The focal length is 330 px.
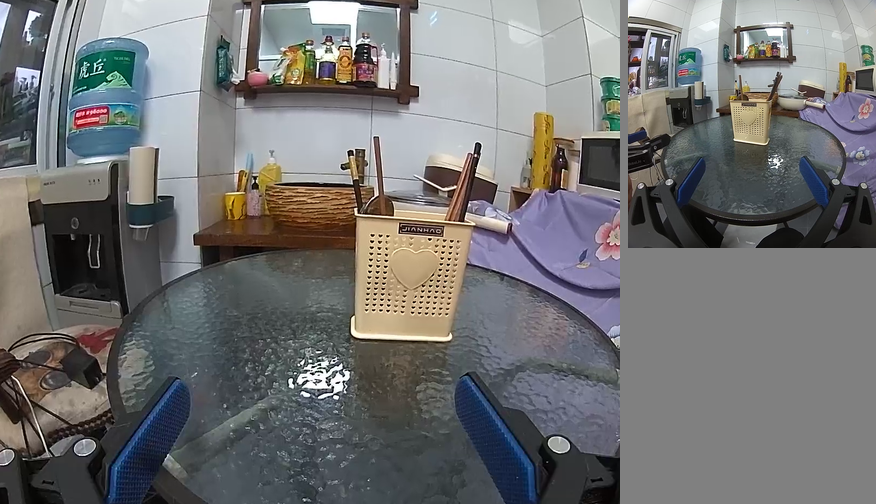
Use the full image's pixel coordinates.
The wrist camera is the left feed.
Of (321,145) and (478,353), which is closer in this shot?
(478,353)

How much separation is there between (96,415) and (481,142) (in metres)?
1.636

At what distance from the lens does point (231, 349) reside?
37.8 cm

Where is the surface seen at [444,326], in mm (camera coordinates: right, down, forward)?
(171, 93, 391)

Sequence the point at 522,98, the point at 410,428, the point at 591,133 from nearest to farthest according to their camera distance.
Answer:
the point at 410,428 → the point at 591,133 → the point at 522,98

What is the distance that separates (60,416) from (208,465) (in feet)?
1.102

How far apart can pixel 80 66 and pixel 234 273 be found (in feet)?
2.790

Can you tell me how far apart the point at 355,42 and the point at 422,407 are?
143.5 centimetres

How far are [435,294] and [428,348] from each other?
0.069 meters

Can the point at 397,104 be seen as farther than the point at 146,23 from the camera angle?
Yes

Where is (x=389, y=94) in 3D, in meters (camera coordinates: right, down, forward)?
(0.323, -0.670, 1.265)

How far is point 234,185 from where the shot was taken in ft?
4.755

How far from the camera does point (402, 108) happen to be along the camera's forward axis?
1.322m

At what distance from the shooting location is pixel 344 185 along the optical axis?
4.247 feet

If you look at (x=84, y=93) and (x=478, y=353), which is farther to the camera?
(x=84, y=93)

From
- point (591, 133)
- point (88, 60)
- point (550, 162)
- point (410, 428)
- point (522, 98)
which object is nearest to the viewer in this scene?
point (410, 428)

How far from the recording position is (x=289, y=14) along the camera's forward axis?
124.7cm

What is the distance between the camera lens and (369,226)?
36.8 centimetres

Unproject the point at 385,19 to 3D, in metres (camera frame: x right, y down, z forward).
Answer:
(0.329, -1.076, 1.226)

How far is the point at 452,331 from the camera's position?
428mm

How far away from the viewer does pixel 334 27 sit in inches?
49.40

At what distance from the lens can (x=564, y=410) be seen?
24.2cm

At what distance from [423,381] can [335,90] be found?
1.247 metres
